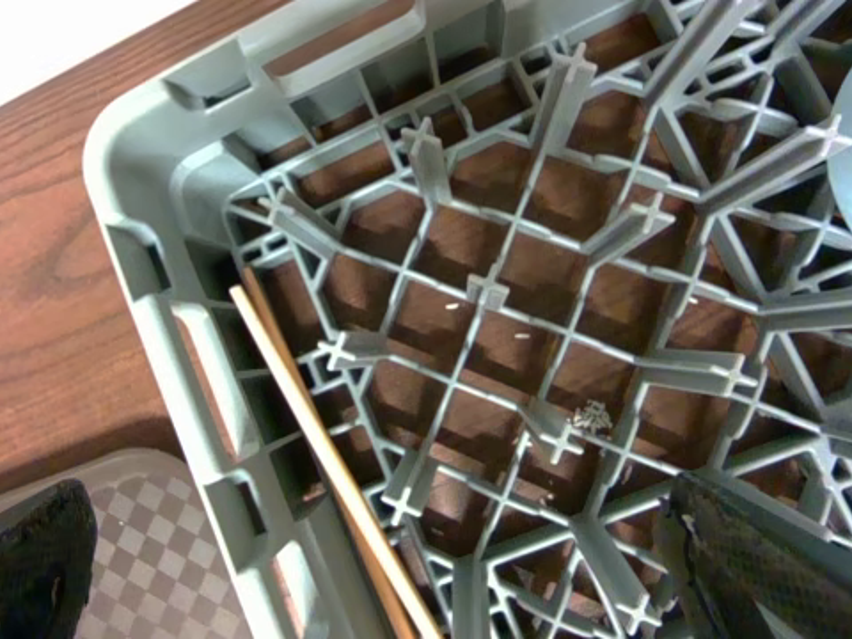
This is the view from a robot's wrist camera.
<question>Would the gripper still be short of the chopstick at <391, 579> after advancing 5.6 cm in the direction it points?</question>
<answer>Yep</answer>
